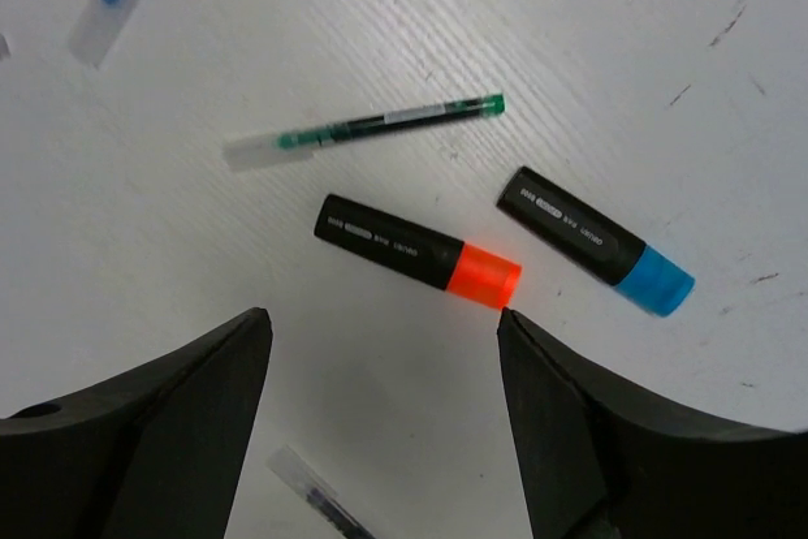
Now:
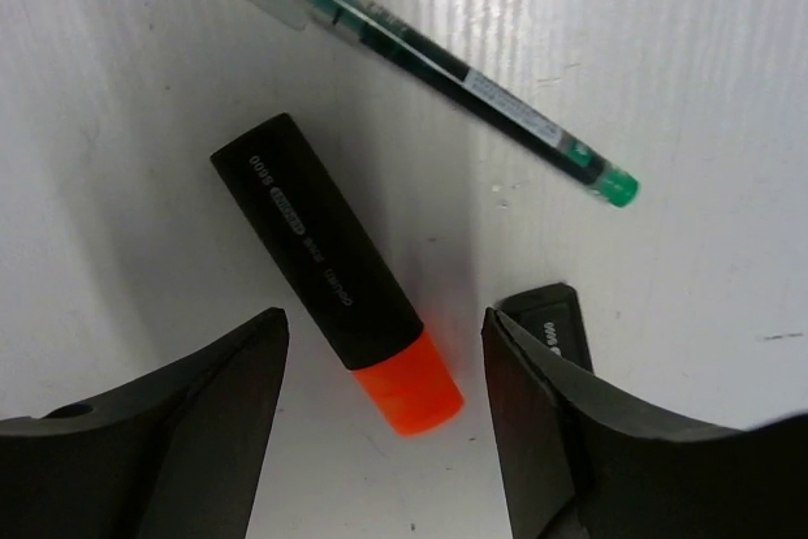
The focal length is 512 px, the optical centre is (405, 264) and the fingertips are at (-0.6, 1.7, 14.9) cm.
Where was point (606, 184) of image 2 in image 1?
[486, 107]
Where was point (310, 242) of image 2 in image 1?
[377, 237]
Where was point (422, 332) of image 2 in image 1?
[463, 246]
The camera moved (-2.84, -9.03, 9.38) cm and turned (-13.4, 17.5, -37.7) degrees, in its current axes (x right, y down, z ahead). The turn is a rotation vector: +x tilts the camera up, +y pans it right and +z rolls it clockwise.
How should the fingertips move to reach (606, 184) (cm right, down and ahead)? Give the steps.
In image 1: (486, 107)
Lens distortion: small
Corrected for the turn = (486, 107) rotated by (13.4, -17.5, 37.7) degrees = (463, 19)
Disparity in y = 19 - 184 = -165 px
Pixels from centre = 19 - 264 = -245 px
Depth = (focal length × move down - pixels from centre × move ahead) / disparity = (512 × (-9.03) - (-245) × 9.38) / (-165) = (-4623.36 - (-2298.1)) / (-165) = -2325.26 / (-165) = 14.1 cm
Right of the camera = (x - centre x) × depth / focal length = (606 - 405) × 14.1 / 512 = 5.5 cm
Down from the camera = (y - centre y) × depth / focal length = (184 - 264) × 14.1 / 512 = -2.2 cm
Offset = (right, down, depth) - fingertips = (5.5, -2.2, 14.1) - (-0.6, 1.7, 14.9) = (6.1, -3.9, -0.8) cm
Between the fingers? no
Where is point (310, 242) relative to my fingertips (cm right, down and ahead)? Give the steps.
In image 1: (377, 237)
Lens distortion: small
Corrected for the turn = (377, 237) rotated by (13.4, -17.5, 37.7) degrees = (285, 50)
Disparity in y = 50 - 242 = -192 px
Pixels from centre = 50 - 264 = -214 px
Depth = (focal length × move down - pixels from centre × move ahead) / disparity = (512 × (-9.03) - (-214) × 9.38) / (-192) = (-4623.36 - (-2007.32)) / (-192) = -2616.04 / (-192) = 13.6 cm
Right of the camera = (x - centre x) × depth / focal length = (310 - 405) × 13.6 / 512 = -2.5 cm
Down from the camera = (y - centre y) × depth / focal length = (242 - 264) × 13.6 / 512 = -0.6 cm
Offset = (right, down, depth) - fingertips = (-2.5, -0.6, 13.6) - (-0.6, 1.7, 14.9) = (-1.9, -2.3, -1.3) cm
Between the fingers? no
